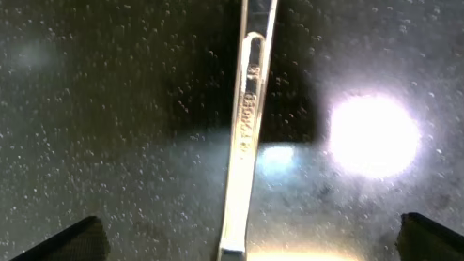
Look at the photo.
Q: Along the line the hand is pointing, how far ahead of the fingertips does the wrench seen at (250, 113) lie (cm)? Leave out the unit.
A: 4.7
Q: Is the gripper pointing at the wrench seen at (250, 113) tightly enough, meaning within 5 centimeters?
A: yes
